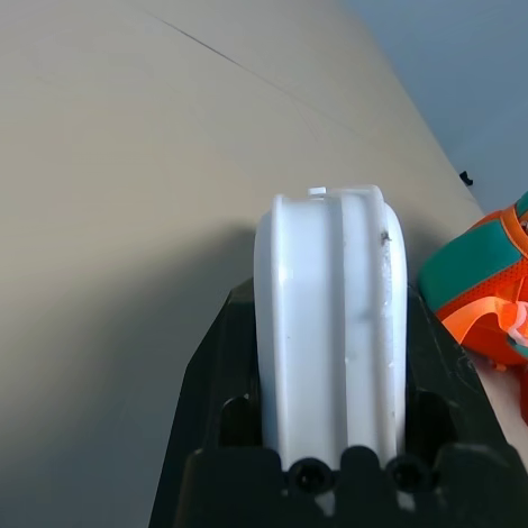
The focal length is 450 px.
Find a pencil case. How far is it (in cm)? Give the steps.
Position in the image: (327, 313)
Endpoints: (256, 328), (406, 328)
Apparent span = 406 − 256 = 150 px
Actual span ≈ 2.8 cm
Depth = focal length × actual span / apparent span = 450 × 2.8 / 150 = 8.4 cm
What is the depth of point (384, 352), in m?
0.082
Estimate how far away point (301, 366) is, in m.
0.083
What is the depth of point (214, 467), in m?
0.064
